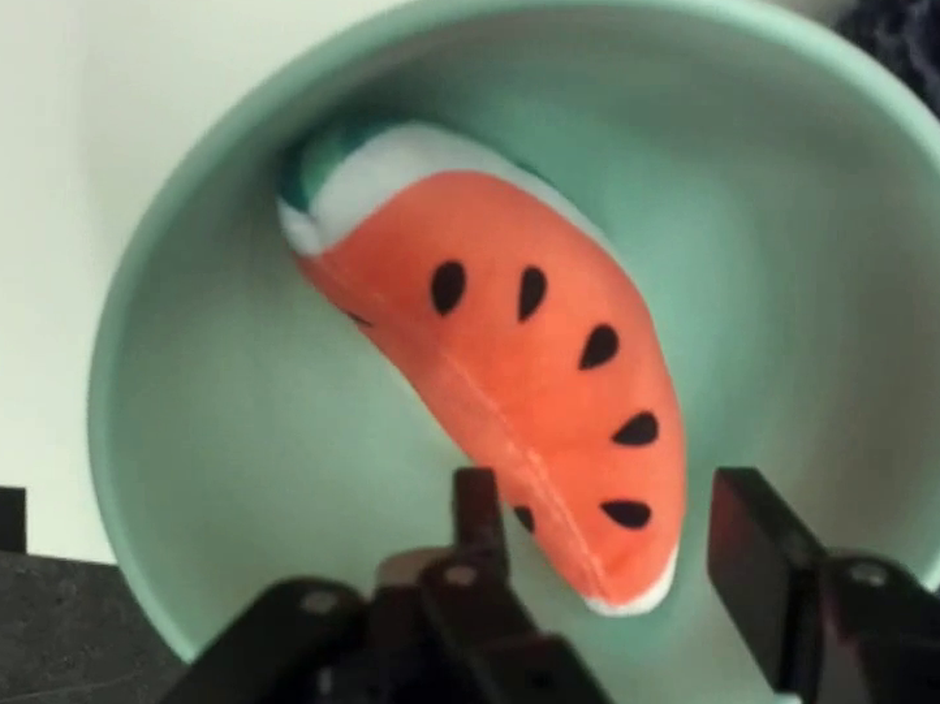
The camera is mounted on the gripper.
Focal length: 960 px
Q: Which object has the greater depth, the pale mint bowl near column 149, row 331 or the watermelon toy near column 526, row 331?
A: the watermelon toy
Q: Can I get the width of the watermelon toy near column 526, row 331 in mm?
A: 50 millimetres
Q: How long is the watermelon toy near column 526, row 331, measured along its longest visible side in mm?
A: 104 millimetres
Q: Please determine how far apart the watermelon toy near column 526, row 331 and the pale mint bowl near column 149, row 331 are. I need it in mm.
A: 74 millimetres
